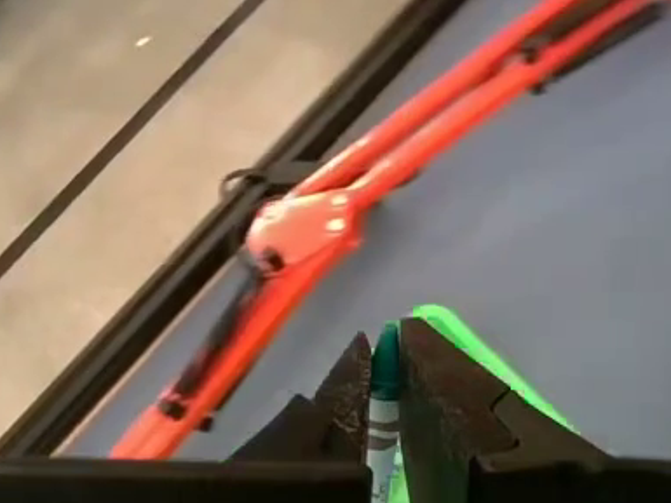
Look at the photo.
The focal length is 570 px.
- is the camera less than 7 inches away from the point at 628,178
- no
- Check whether the distance from the camera to the point at 488,437 is below 4 inches.
- yes
- Between the point at 619,413 and the point at 359,58, how far is it? A rough figure will do.
- 9 inches
